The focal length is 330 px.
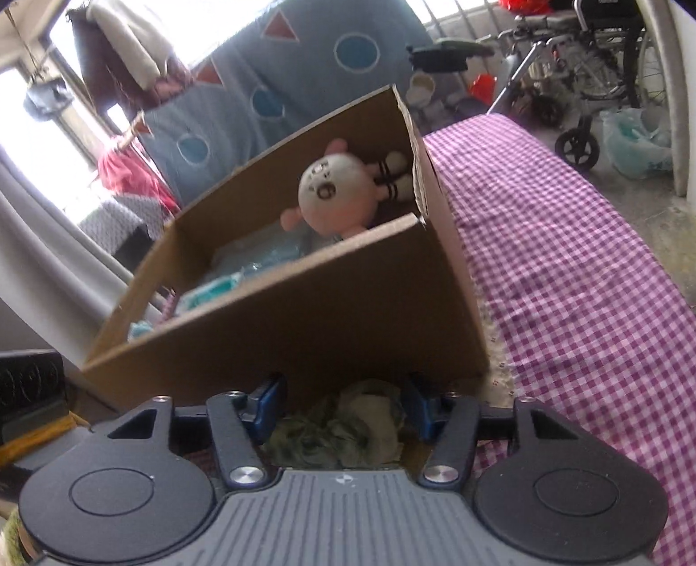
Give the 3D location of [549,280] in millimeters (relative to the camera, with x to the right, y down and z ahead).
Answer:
(144, -3, 209)

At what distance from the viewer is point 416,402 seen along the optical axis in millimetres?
102

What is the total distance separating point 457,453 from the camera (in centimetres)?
6.3

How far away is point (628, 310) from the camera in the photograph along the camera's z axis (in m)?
0.158

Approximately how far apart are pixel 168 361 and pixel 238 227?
29.7cm

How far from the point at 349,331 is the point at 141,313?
331 mm

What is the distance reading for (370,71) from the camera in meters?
1.413

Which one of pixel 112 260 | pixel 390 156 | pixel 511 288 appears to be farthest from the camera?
pixel 112 260

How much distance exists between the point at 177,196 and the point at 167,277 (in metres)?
1.864

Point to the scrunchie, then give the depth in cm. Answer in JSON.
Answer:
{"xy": [338, 425], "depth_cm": 14.5}

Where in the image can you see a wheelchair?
(591, 62)

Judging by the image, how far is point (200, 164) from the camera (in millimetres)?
1812

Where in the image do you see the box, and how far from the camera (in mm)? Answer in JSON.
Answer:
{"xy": [302, 333], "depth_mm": 171}

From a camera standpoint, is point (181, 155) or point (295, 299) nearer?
point (295, 299)

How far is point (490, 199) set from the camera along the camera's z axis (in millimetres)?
301

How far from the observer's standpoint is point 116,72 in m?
0.931

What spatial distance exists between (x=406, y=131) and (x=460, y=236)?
0.489 ft

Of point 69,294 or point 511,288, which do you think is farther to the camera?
point 69,294

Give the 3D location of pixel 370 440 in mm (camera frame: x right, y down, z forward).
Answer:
(11, 72, 142)

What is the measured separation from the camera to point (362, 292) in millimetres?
148
